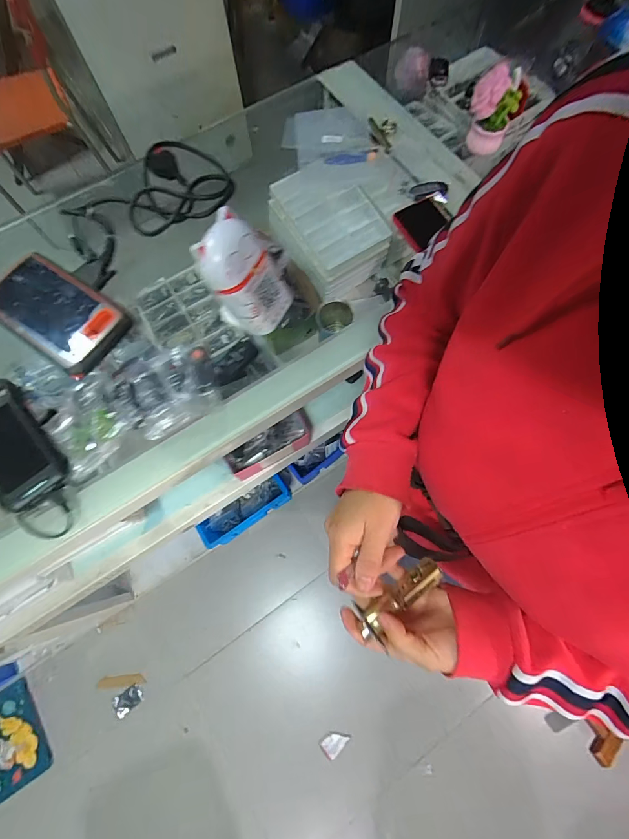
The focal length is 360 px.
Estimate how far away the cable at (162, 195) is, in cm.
61.5
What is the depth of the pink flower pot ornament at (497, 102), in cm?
60.4
